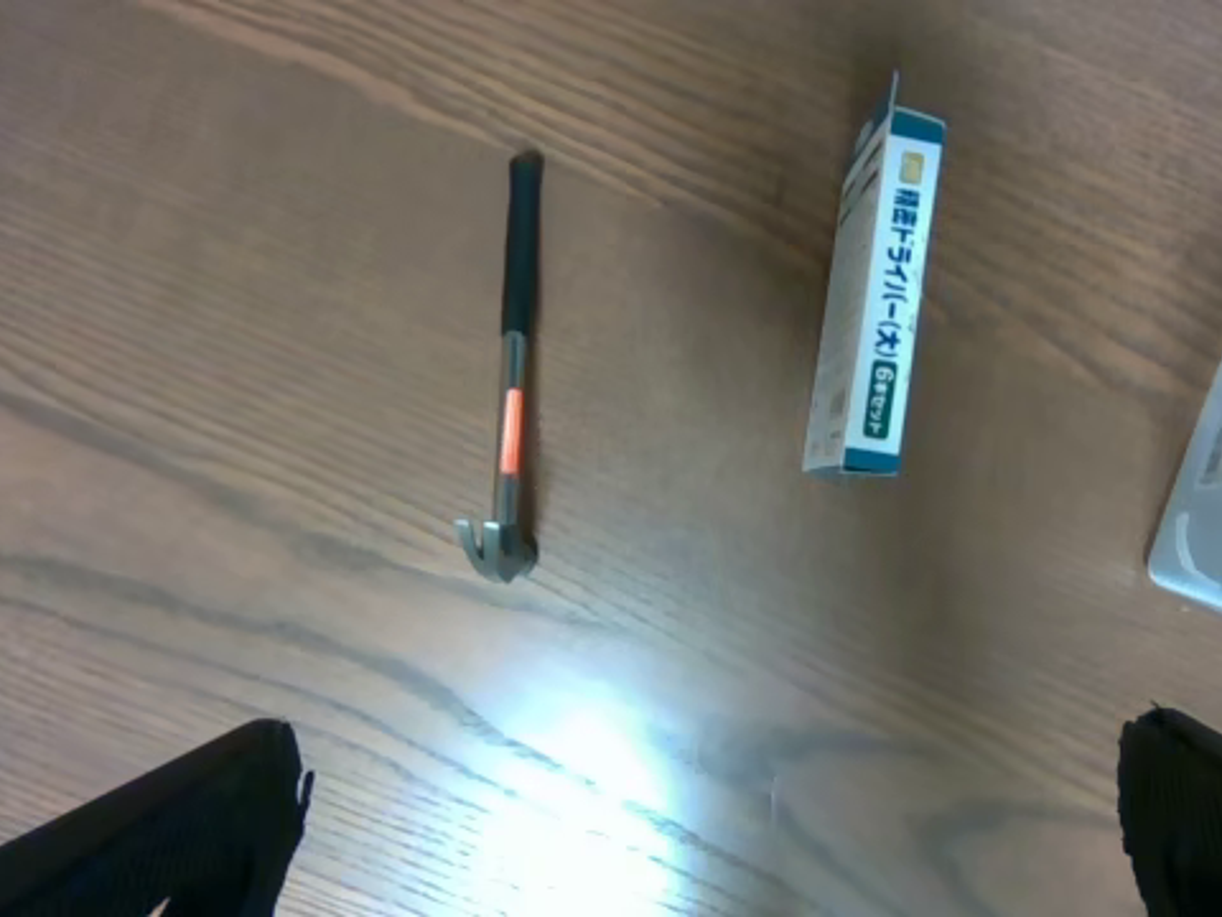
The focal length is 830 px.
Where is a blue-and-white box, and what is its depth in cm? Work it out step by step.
Position in the image: (879, 289)
Edges: (849, 475), (901, 107)
Apparent size = √((901 − 849)² + (475 − 107)²) = 372 px
Physical size ≈ 13.6 cm
Depth = focal length × physical size ÷ apparent size = 830 × 13.6 ÷ 372 = 30.3 cm
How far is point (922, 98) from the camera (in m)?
0.382
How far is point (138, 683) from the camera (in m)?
0.357
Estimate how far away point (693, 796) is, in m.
0.363
